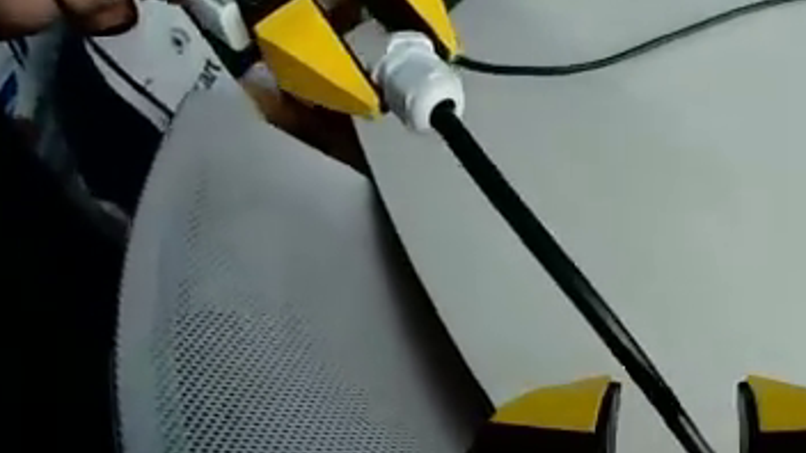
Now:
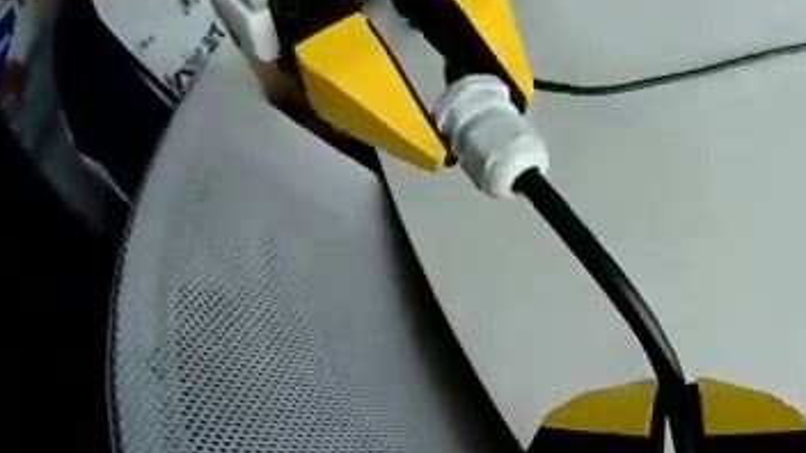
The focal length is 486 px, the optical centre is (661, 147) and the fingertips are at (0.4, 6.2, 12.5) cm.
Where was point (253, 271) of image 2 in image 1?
[248, 268]
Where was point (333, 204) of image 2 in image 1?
[324, 205]
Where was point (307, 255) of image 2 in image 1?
[300, 252]
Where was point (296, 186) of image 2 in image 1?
[289, 191]
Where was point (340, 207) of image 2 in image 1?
[331, 207]
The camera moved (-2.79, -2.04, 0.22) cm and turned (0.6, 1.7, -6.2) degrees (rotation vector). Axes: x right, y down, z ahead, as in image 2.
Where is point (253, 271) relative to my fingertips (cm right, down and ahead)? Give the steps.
Same point in image 1: (248, 268)
Lens distortion: too large to triangulate
Depth ≈ 17.5 cm
Right of the camera ≈ -20.7 cm
Down from the camera ≈ 6.3 cm
Offset = (right, down, depth) - fingertips = (-20.7, 6.3, 17.5) - (0.4, 6.2, 12.5) = (-21.1, 0.1, 5.0) cm
Between the fingers? no
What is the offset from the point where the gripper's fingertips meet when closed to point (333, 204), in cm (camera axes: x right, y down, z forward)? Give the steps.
Same point in image 1: (324, 205)
Lens distortion: too large to triangulate
Depth ≈ 26.7 cm
Right of the camera ≈ -21.7 cm
Down from the camera ≈ 3.8 cm
Offset = (right, down, depth) - fingertips = (-21.7, 3.8, 26.7) - (0.4, 6.2, 12.5) = (-22.1, -2.4, 14.2) cm
Between the fingers? no
